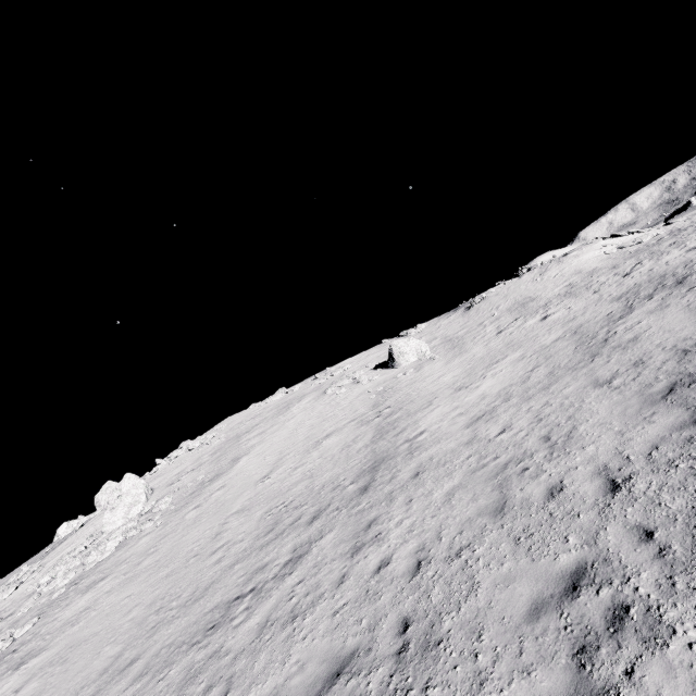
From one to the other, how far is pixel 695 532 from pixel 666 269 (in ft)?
62.2

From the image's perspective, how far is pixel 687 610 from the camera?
3980 mm

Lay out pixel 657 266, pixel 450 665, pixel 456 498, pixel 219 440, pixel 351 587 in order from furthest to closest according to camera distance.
1. pixel 219 440
2. pixel 657 266
3. pixel 456 498
4. pixel 351 587
5. pixel 450 665

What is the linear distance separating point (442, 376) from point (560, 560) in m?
15.8

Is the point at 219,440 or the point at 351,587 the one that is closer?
the point at 351,587

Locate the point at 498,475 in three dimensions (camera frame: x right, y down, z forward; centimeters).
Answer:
(382, 324, 882)

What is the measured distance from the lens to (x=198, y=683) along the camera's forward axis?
771 cm

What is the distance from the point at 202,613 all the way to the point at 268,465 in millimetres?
10560

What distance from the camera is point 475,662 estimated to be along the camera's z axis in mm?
4801

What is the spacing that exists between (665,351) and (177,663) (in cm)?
1563

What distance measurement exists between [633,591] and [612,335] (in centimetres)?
1179

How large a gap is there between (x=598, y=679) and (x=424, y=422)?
11861mm

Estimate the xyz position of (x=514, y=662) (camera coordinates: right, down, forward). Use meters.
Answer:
(2.17, 4.09, 4.52)

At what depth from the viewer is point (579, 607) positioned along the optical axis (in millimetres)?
4711

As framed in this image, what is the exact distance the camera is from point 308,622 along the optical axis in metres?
7.60

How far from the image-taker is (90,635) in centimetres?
1283

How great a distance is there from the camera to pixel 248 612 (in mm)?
9203

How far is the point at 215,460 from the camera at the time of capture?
89.2 feet

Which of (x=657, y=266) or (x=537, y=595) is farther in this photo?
(x=657, y=266)

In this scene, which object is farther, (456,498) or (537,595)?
(456,498)

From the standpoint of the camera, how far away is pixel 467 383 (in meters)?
17.7

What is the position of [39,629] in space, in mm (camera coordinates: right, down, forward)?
(-14023, 12786, 15828)

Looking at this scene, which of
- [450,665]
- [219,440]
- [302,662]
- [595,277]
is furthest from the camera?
[219,440]
